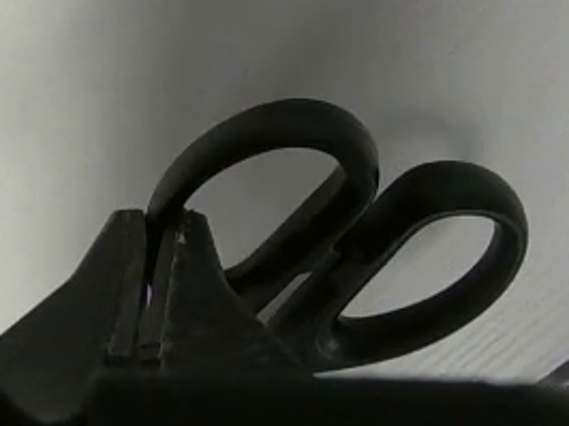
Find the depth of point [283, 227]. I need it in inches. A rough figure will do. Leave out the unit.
7
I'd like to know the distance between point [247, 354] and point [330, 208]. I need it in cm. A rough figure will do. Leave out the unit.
8
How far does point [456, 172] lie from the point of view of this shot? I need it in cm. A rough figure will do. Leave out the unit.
16
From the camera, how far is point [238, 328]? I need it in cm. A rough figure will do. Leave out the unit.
9
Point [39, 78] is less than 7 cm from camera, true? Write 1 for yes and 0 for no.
0
